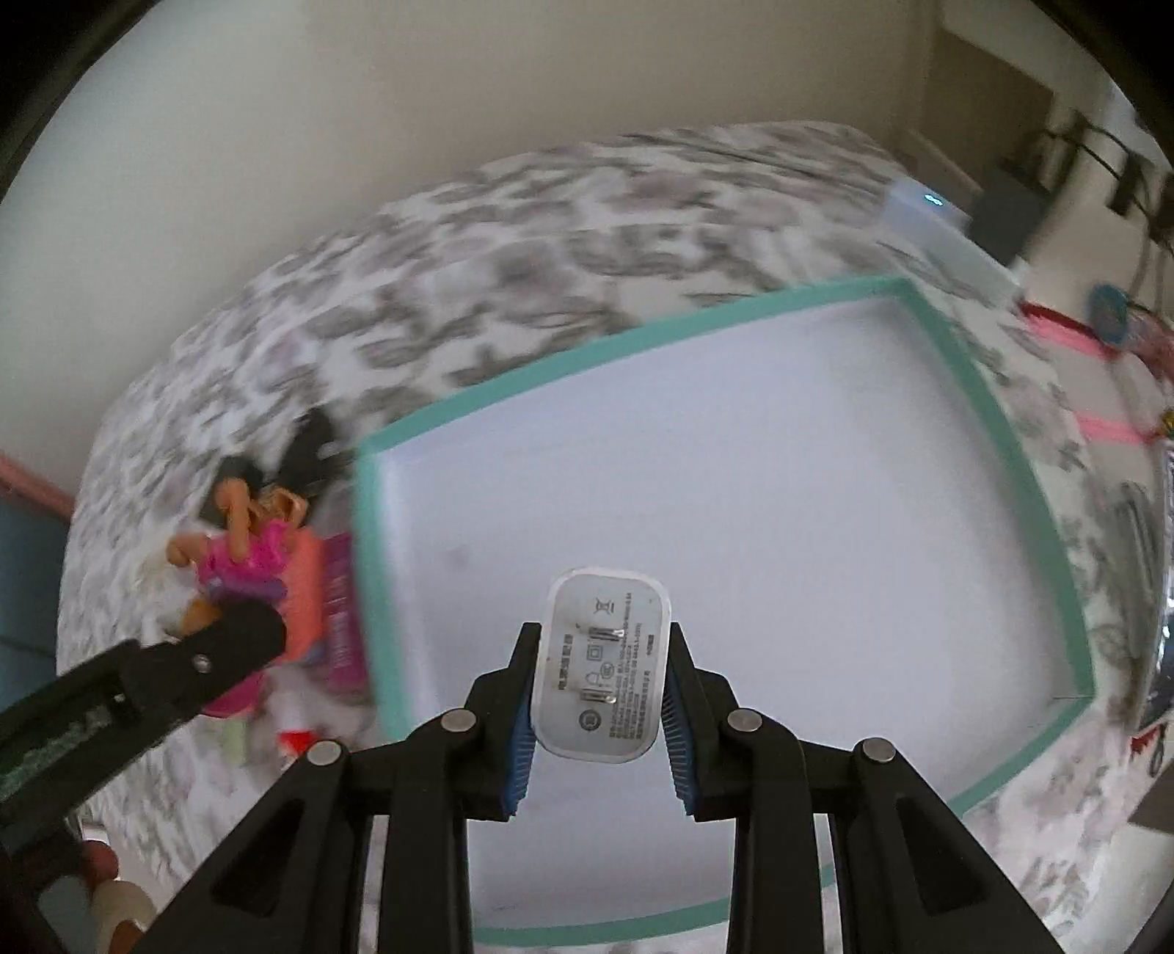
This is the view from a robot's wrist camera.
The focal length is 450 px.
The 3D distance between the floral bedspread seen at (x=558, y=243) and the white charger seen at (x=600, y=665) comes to 0.25 m.
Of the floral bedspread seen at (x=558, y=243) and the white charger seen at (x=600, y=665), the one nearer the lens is the white charger.
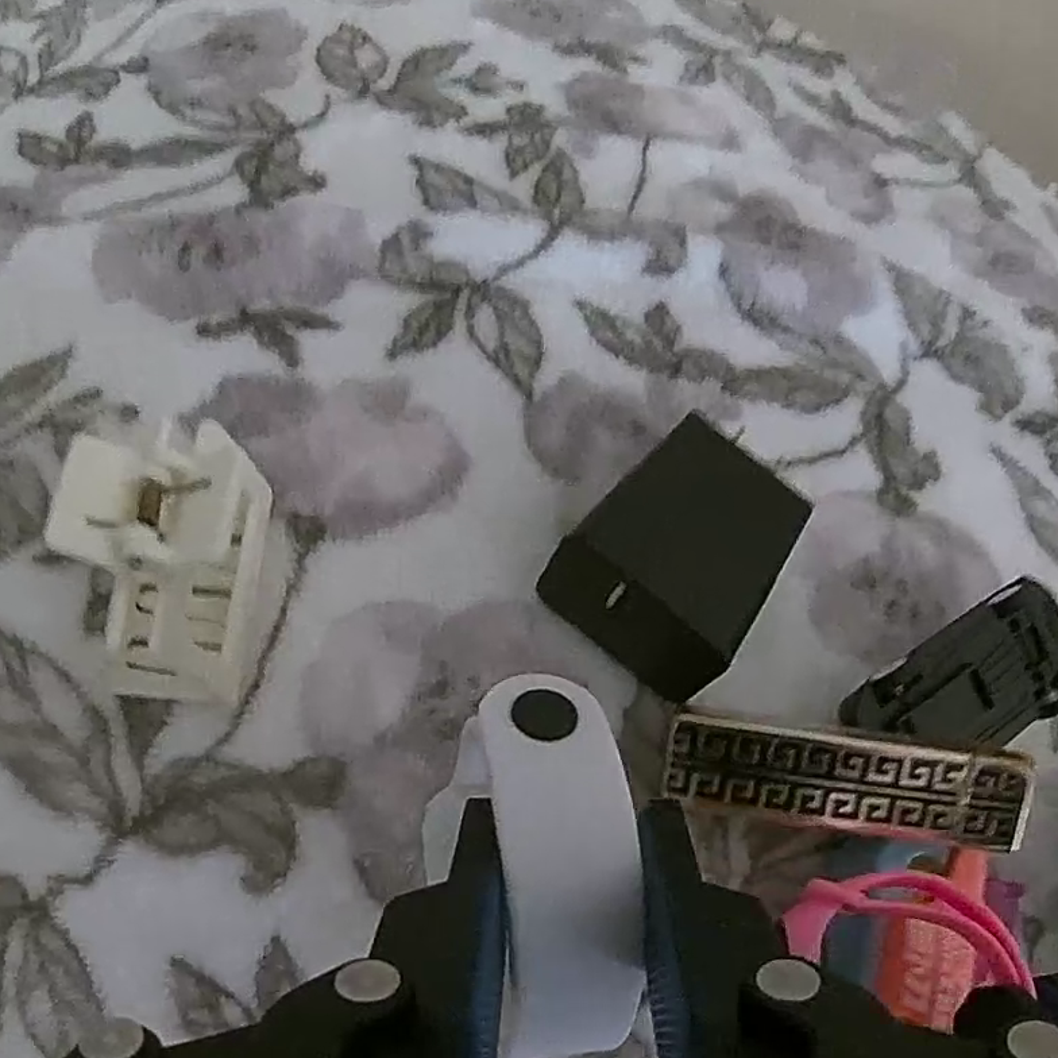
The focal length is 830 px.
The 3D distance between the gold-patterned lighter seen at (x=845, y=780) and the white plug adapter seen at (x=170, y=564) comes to 0.13 m.
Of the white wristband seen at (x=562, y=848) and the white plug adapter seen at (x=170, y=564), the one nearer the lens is the white wristband.
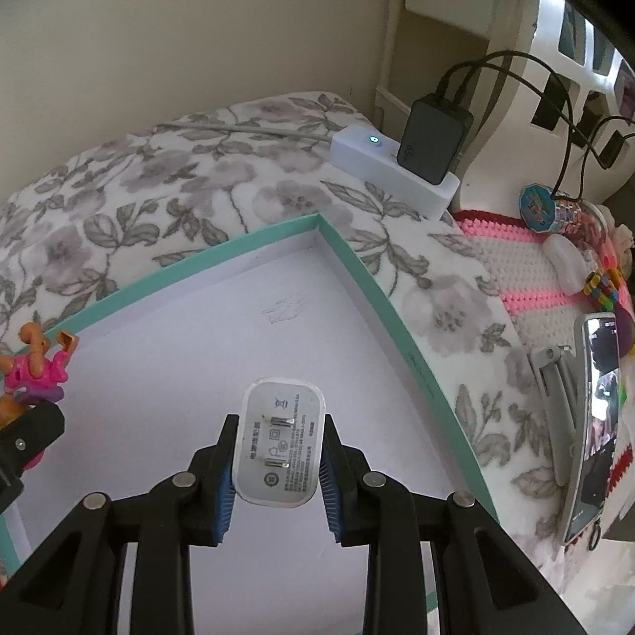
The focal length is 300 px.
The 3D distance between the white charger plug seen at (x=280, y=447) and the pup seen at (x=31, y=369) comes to 0.12 m.
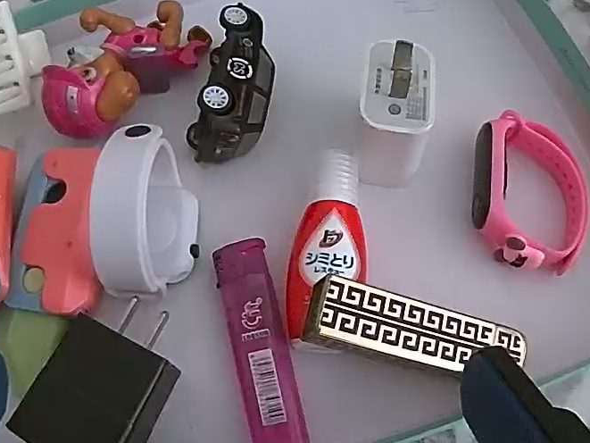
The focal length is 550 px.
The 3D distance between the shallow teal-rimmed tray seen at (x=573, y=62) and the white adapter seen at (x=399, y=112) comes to 0.10 m.
